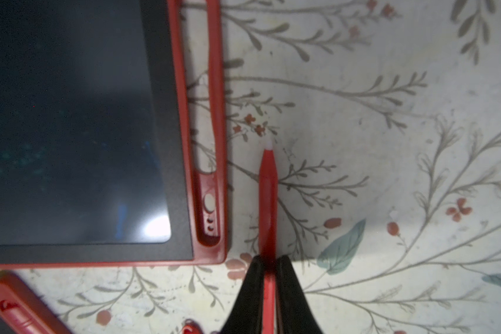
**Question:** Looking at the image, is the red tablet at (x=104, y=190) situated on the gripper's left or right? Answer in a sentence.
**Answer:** To bring the tool in line with the red tablet at (x=104, y=190), nudge it left.

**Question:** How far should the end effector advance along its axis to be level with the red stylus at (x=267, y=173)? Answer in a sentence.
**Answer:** Moving straight along its axis, the tool tip reaches the level of the red stylus at (x=267, y=173) after 0.9cm.

